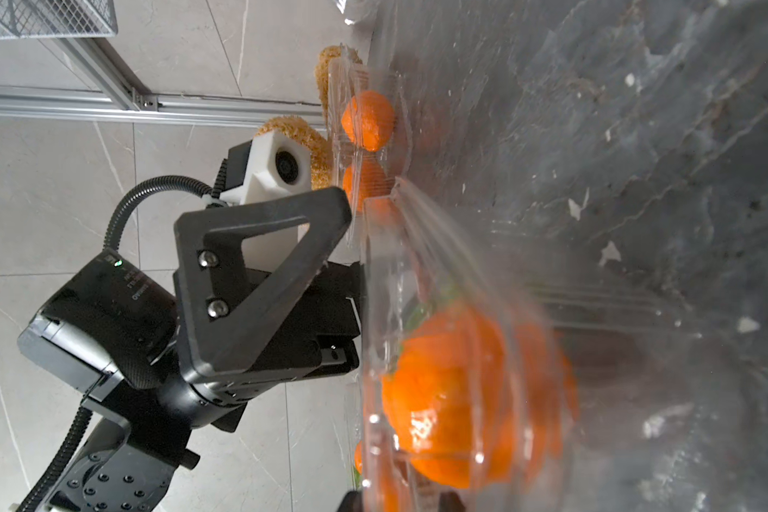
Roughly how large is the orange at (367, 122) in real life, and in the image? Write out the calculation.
Real span ≈ 5.6 cm
Edges: (357, 144), (382, 94)
Span in the image = √((382 − 357)² + (144 − 94)²) = 56 px
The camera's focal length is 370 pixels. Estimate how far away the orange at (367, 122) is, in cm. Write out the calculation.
Distance from the camera = focal length × real span ÷ span in the image = 370 × 5.6 ÷ 56 = 37.0 cm
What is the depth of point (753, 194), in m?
0.084
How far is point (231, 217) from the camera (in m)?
0.147
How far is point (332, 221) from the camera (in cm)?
13.5
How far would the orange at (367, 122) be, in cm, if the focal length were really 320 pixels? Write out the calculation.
Distance from the camera = focal length × real span ÷ span in the image = 320 × 5.6 ÷ 56 = 32.0 cm
